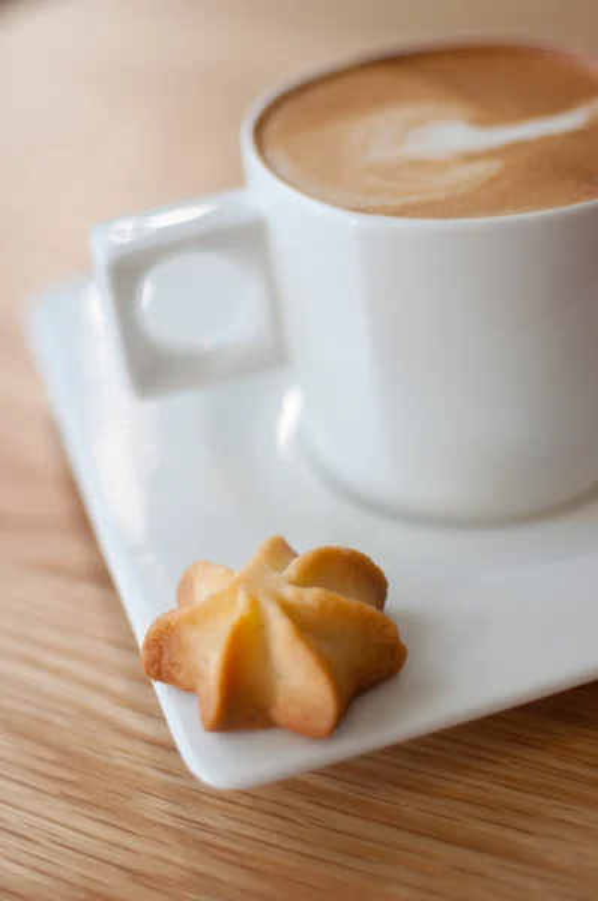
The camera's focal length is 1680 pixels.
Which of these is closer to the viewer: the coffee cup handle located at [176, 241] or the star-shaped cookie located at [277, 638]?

The star-shaped cookie.

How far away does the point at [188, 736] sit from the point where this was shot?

24.0 centimeters.

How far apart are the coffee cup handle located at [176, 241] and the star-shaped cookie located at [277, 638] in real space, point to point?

7.4 centimeters.

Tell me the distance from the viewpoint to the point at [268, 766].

23.5 centimeters.

